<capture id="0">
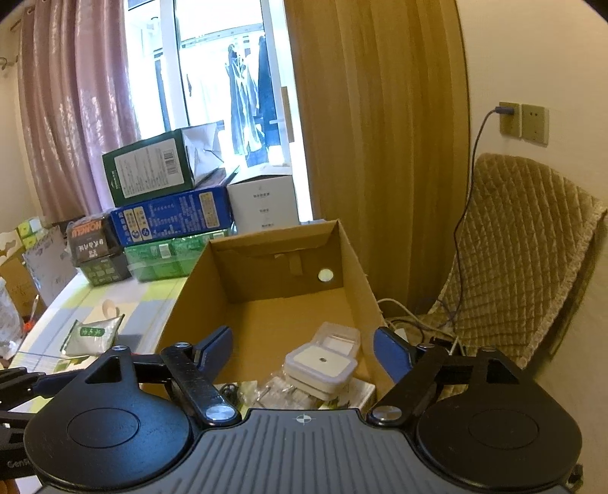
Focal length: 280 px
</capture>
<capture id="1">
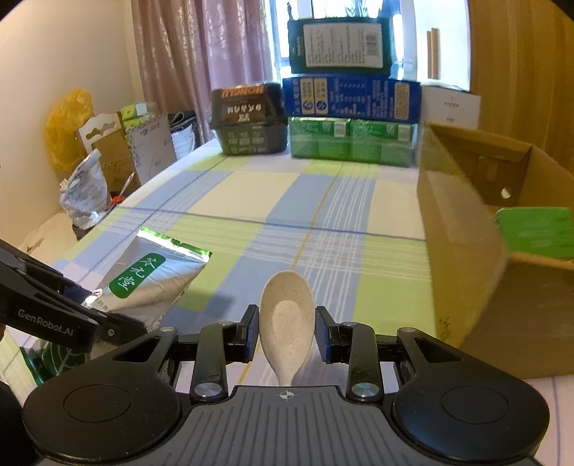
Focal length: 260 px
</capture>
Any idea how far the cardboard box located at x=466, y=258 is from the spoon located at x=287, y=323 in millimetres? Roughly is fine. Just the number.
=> 134
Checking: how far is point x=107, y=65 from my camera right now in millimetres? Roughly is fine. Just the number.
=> 1294
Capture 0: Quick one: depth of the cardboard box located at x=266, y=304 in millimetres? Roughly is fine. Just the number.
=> 494
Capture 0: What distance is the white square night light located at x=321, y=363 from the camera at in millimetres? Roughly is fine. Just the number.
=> 279
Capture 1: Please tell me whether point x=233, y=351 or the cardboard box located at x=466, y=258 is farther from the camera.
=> cardboard box located at x=466, y=258
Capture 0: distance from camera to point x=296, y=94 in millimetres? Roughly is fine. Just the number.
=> 618
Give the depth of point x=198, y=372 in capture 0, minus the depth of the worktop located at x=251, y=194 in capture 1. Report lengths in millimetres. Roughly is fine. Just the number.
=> -392
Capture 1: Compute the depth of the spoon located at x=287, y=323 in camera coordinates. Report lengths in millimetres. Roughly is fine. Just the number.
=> 142
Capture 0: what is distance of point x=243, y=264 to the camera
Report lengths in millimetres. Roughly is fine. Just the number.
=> 465
